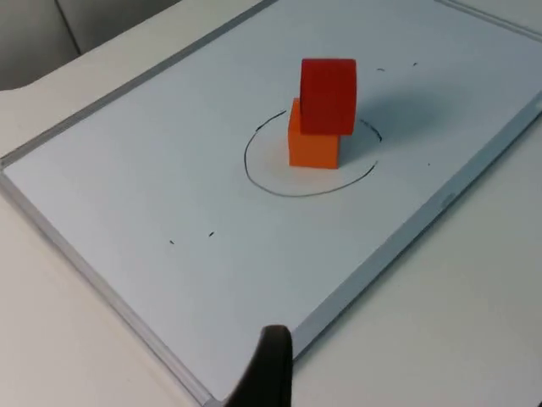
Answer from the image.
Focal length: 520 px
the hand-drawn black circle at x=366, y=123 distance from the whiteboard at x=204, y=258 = 0.233 meters
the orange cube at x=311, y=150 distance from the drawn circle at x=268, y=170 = 0.051 meters
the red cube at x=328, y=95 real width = 0.049 meters
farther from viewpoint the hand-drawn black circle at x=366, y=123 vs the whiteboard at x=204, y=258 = The hand-drawn black circle
